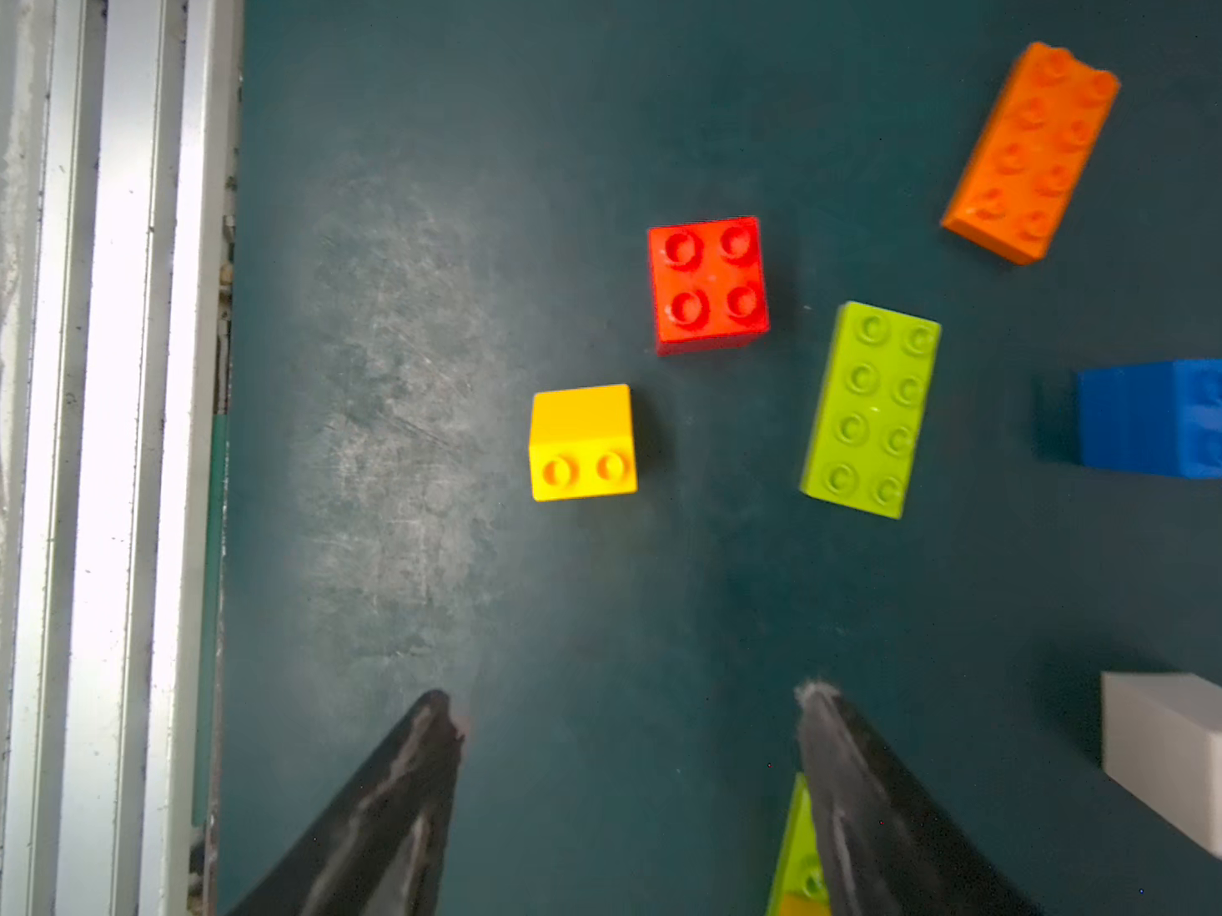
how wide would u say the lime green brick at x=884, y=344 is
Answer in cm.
3.5

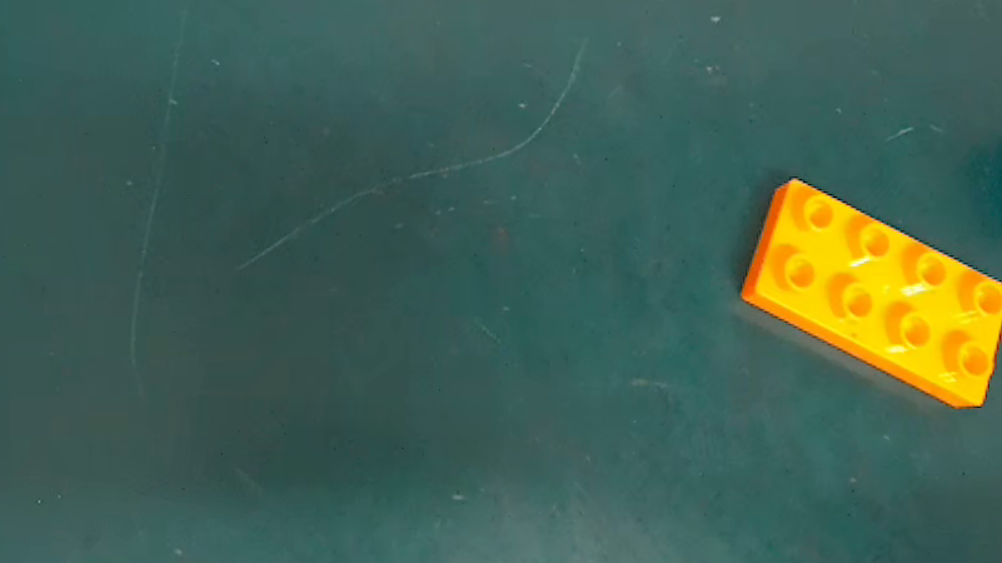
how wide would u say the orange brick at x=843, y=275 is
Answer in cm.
3.3

